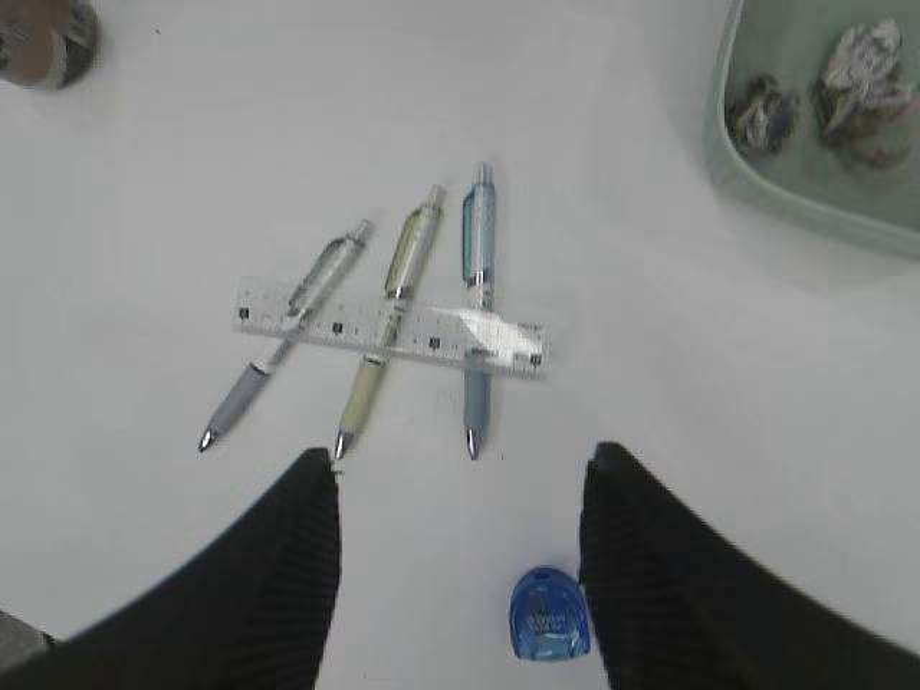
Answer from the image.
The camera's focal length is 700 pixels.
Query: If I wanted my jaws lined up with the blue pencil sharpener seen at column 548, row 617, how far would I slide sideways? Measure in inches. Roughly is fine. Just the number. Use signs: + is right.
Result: +2
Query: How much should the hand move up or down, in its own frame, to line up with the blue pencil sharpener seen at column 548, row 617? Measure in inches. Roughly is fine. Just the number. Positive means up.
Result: -8
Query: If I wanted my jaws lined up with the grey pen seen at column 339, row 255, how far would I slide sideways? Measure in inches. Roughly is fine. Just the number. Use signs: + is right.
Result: -2
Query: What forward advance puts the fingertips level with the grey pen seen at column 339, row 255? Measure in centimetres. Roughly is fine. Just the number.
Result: 24
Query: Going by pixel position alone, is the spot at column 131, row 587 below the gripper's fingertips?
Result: yes
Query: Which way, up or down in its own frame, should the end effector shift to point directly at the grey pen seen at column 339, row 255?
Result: down
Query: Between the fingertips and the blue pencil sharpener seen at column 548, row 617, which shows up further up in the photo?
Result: the fingertips
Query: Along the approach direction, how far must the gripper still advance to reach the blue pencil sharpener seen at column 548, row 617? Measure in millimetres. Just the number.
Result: 145
